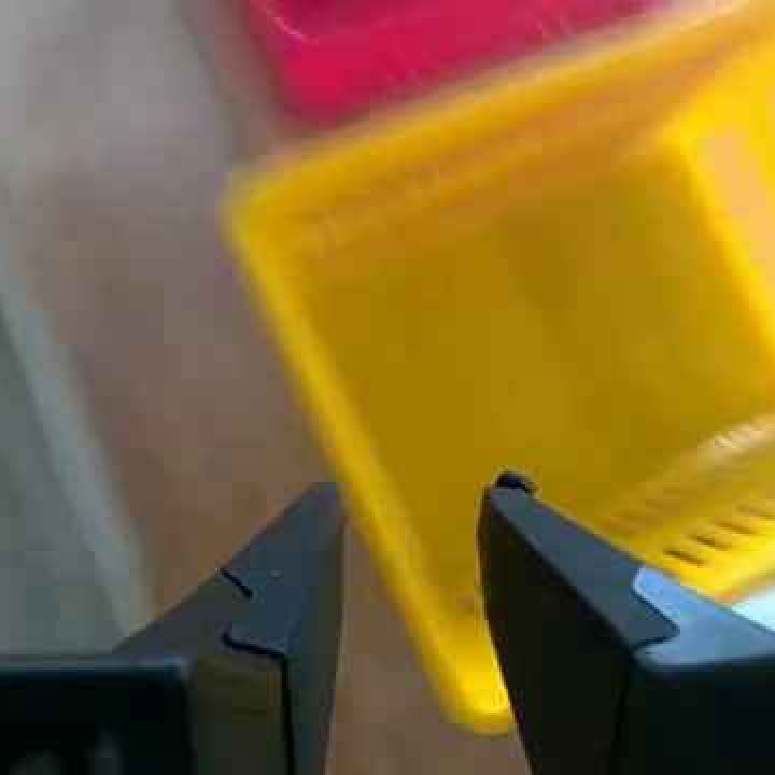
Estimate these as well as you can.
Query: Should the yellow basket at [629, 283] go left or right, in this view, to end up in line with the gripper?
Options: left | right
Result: left
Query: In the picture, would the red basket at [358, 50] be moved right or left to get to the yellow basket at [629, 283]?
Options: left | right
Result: right
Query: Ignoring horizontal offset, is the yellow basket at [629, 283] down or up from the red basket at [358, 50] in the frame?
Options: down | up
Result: down
